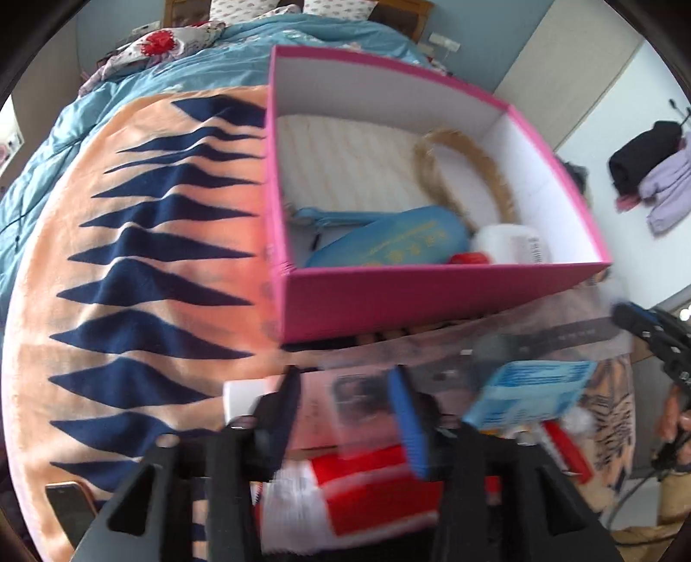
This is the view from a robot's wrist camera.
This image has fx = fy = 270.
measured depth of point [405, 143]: 25.4cm.
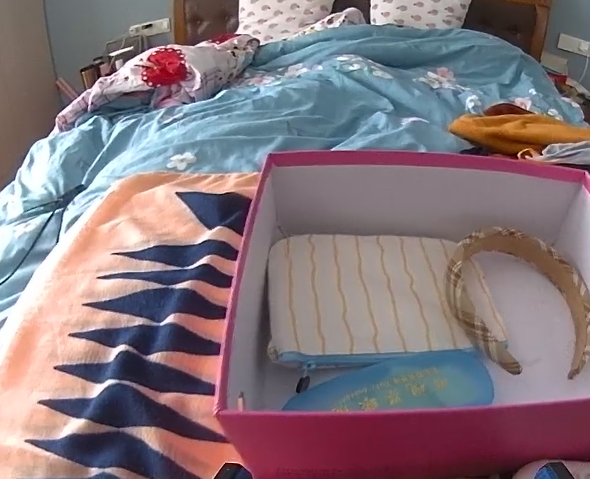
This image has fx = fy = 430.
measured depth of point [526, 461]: 21.5cm.
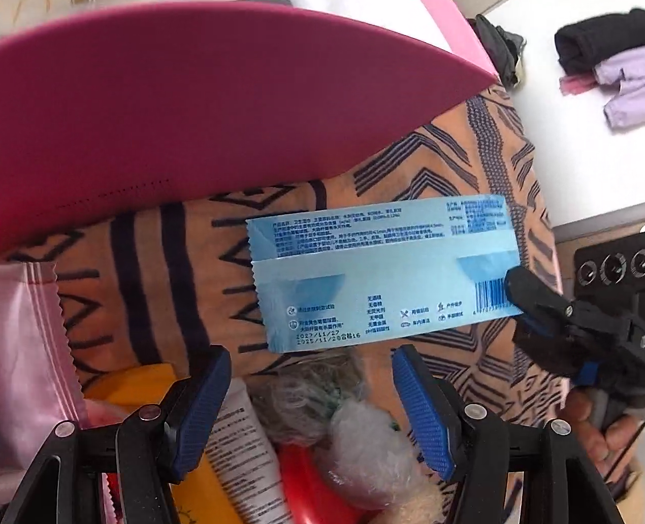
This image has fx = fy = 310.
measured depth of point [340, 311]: 12.3cm.
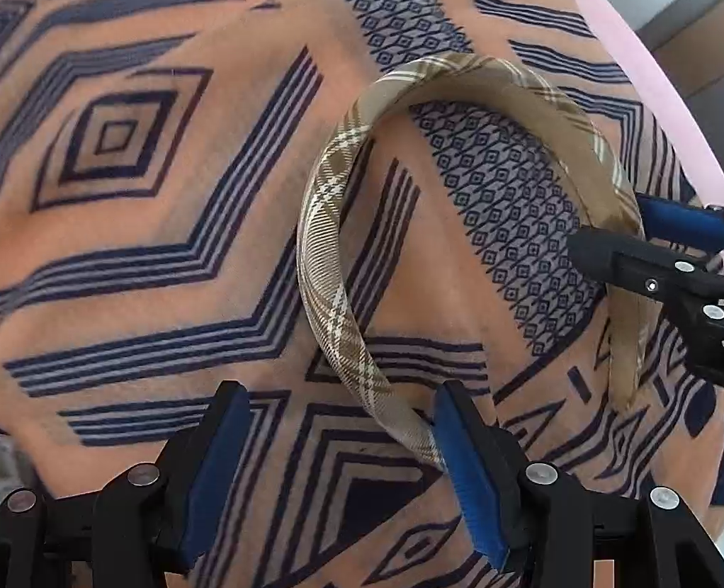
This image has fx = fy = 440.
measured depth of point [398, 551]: 13.5cm.
